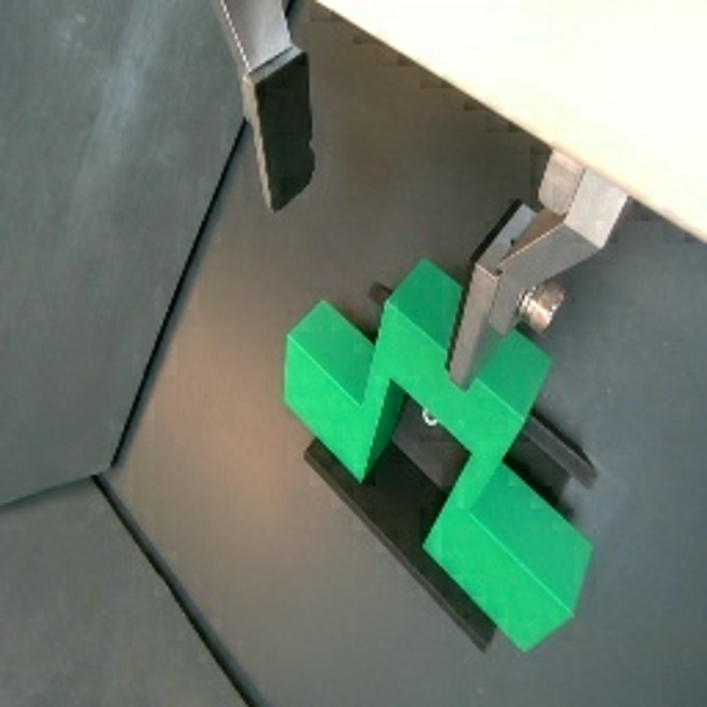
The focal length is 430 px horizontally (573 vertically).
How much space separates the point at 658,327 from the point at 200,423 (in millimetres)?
292

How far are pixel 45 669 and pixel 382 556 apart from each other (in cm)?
24.1

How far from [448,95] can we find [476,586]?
206mm

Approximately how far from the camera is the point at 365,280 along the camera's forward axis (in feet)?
0.898

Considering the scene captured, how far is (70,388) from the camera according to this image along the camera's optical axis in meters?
0.321

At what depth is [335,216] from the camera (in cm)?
28.1

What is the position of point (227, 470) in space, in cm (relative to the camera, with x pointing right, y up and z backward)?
(-8.6, -6.5, -31.4)

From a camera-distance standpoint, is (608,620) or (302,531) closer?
(608,620)

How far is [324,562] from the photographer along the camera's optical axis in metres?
0.284

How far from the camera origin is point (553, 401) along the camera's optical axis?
0.233 meters

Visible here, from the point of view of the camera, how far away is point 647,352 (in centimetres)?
21.6

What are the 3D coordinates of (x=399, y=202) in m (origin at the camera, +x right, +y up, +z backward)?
(0.033, 0.069, -0.266)

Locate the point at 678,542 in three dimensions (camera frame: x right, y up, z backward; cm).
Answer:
(16.4, -7.1, -21.1)

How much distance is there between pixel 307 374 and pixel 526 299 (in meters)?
0.144

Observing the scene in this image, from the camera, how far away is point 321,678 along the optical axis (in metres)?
0.284

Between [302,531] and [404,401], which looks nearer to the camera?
[404,401]

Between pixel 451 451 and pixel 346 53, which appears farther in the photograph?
pixel 346 53

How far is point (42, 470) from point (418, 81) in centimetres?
34.9

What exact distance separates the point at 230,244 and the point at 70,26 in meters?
0.134

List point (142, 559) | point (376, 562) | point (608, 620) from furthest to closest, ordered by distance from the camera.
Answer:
point (142, 559) > point (376, 562) > point (608, 620)

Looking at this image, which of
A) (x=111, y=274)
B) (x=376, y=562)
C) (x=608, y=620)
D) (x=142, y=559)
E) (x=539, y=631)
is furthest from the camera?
(x=142, y=559)

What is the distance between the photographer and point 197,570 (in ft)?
1.063

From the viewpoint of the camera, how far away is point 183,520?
0.330 meters
